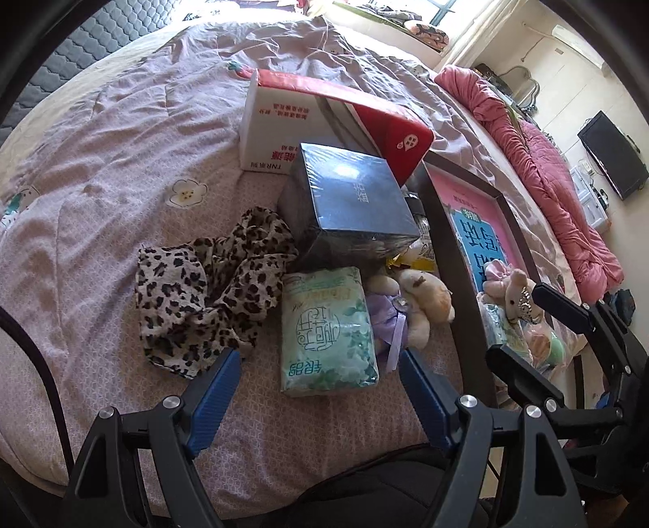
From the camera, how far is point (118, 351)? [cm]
11 cm

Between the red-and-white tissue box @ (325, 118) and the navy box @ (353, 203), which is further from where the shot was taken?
the red-and-white tissue box

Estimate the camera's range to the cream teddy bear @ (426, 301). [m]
0.17 m

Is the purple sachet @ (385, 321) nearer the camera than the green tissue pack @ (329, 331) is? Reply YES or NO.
NO

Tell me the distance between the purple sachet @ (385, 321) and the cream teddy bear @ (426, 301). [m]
0.04 m

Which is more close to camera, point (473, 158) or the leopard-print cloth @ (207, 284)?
the leopard-print cloth @ (207, 284)

